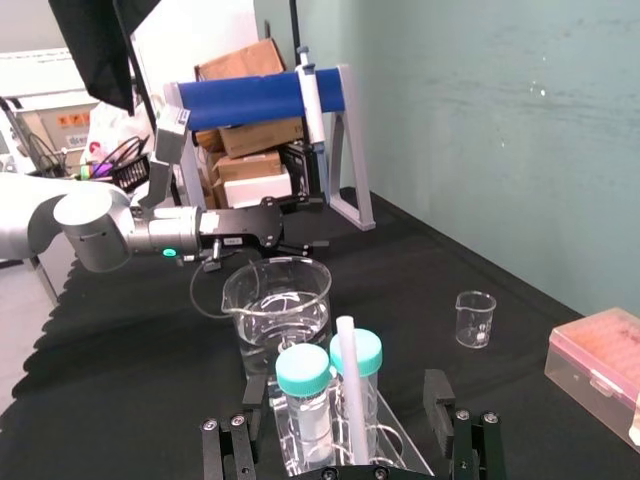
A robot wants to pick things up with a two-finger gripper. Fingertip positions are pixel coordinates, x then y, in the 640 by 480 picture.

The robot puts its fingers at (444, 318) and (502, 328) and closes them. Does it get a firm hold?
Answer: Yes

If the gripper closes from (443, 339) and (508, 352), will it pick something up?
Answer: No

